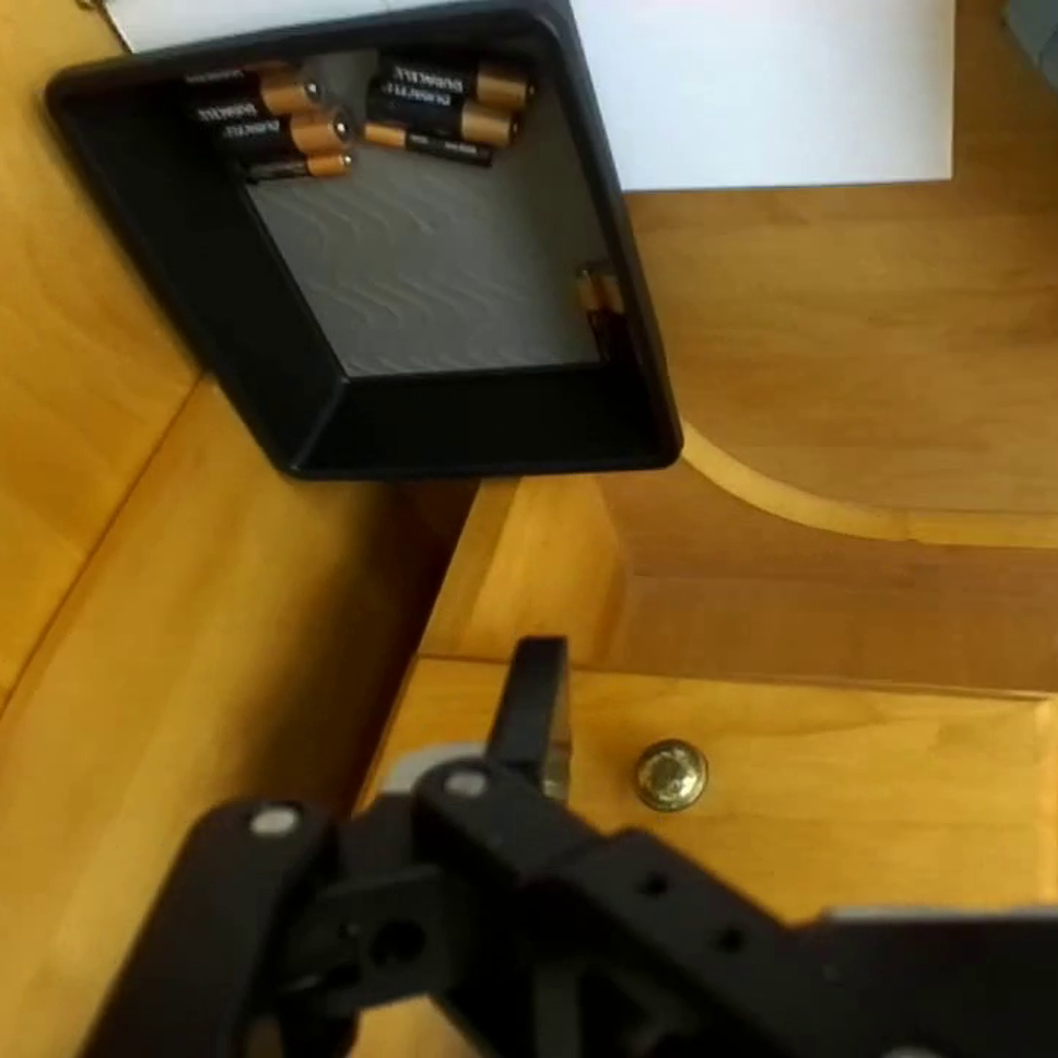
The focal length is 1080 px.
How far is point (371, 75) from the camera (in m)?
0.344
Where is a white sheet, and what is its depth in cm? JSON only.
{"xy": [764, 93], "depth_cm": 33.9}
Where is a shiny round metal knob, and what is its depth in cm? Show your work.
Pixel: (673, 766)
Endpoints: (635, 775), (707, 775)
Size in the image = 707 - 635 = 72 px
Actual size ≈ 2.1 cm
Distance from the camera = focal length × actual size / size in the image = 1080 × 2.1 / 72 = 31.5 cm
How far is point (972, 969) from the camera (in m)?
0.089
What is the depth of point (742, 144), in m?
0.356
